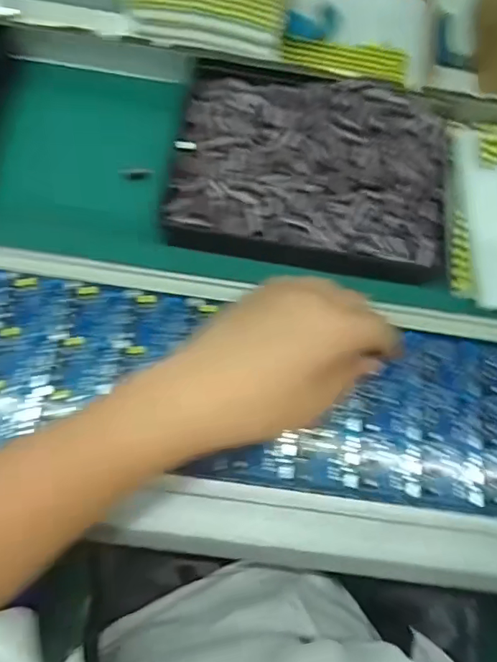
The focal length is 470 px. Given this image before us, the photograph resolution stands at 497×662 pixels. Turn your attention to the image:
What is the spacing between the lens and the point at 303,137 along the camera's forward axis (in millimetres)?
406

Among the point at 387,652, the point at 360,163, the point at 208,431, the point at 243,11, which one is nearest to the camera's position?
the point at 208,431

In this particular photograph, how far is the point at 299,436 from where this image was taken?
1.197 feet

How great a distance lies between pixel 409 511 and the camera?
35.0 centimetres

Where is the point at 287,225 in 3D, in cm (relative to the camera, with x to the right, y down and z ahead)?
(3.2, -8.5, 38.2)

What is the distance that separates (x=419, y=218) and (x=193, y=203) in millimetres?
183

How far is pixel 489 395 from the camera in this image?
0.382 meters

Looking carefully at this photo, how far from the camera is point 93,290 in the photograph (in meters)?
0.375

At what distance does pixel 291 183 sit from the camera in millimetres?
396

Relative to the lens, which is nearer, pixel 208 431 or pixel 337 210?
pixel 208 431

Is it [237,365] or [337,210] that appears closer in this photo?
[237,365]

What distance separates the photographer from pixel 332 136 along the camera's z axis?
0.408 metres

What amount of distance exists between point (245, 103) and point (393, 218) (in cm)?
16.1

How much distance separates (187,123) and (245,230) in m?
0.107

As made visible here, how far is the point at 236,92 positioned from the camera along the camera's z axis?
409 millimetres

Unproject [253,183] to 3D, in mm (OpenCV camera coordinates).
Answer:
(4, -123, 393)

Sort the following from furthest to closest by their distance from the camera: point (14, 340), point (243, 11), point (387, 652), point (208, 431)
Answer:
point (243, 11) → point (14, 340) → point (387, 652) → point (208, 431)

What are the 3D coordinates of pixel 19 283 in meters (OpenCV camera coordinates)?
(-0.180, -0.037, 0.372)

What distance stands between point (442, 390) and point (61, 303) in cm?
31.2

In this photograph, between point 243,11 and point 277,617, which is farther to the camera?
point 243,11

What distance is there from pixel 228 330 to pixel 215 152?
20.7 cm

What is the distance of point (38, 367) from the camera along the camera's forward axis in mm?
362

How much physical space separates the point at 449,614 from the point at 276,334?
38.2 centimetres
